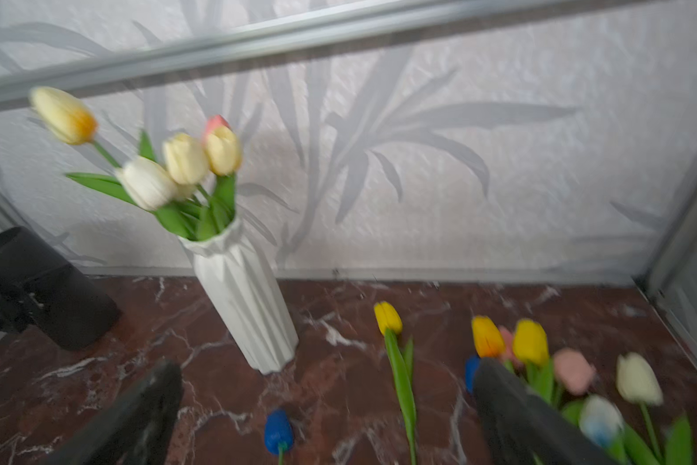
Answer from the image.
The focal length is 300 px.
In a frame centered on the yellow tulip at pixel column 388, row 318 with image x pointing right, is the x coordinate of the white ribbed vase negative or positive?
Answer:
negative
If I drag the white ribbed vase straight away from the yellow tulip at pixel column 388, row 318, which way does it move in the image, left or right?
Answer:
left
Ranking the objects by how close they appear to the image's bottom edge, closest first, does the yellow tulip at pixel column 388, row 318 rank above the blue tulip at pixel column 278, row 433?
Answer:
no
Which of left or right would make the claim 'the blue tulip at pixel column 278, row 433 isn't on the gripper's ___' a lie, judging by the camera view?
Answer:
left
